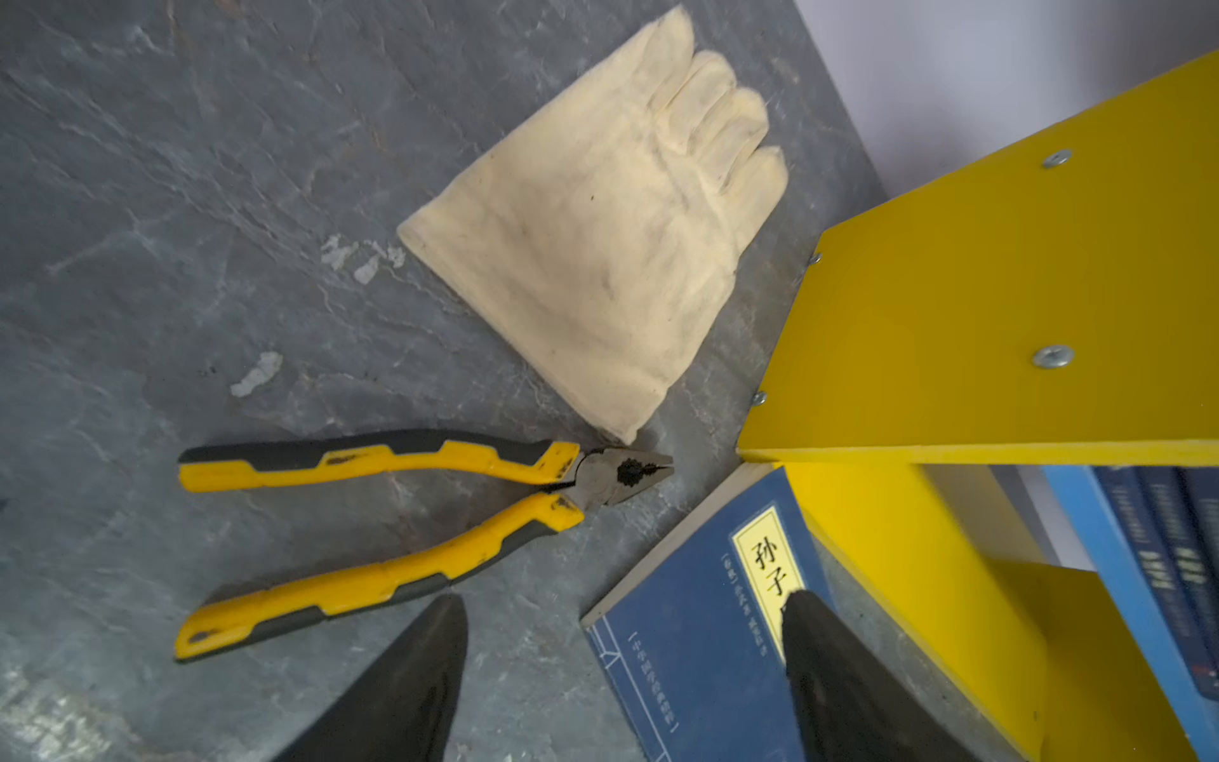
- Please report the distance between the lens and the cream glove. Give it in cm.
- 21.5 cm
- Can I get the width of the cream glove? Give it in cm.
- 13.6 cm
